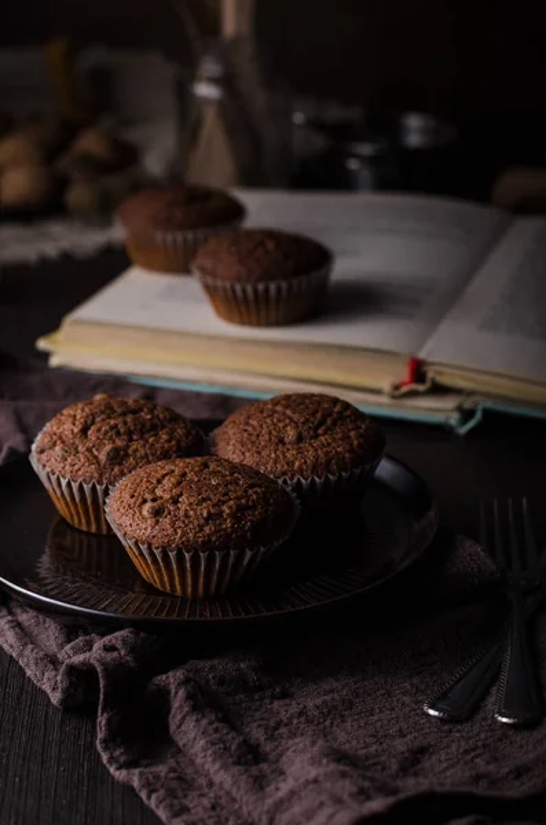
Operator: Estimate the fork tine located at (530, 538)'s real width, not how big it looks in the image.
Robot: 0.3 centimeters
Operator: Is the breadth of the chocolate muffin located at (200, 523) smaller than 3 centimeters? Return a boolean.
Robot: False
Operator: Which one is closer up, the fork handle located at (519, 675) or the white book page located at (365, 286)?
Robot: The fork handle
